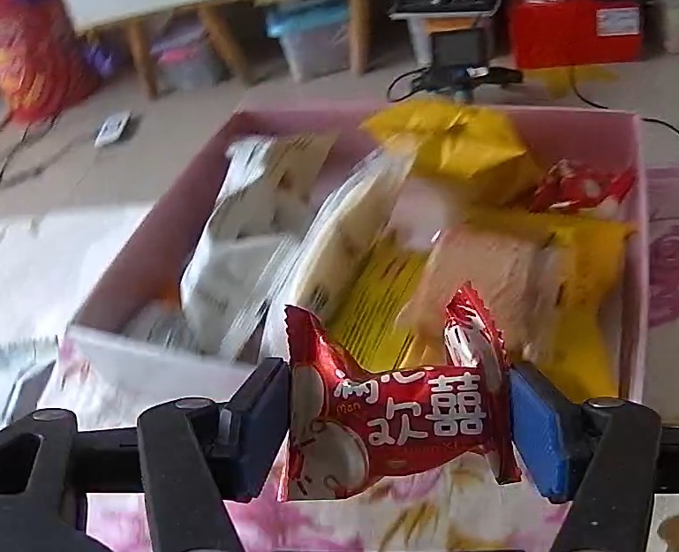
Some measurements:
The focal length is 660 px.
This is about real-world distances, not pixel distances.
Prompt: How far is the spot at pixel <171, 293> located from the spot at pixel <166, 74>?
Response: about 104.2cm

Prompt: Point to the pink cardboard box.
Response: <638, 212>

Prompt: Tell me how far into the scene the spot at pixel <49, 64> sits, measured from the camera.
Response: about 129.1cm

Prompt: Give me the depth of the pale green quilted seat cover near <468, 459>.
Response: can't see any pale green quilted seat cover

